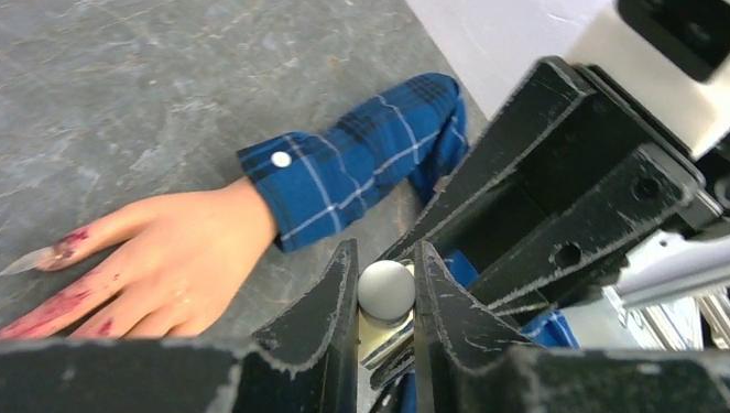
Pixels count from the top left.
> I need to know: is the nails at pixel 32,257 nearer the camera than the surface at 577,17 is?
yes
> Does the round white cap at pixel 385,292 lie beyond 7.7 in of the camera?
no
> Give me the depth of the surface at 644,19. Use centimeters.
approximately 14.8 cm
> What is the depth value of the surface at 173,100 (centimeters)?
approximately 36.9 cm
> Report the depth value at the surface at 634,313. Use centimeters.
approximately 80.8 cm
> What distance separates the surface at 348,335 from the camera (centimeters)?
approximately 8.1 cm
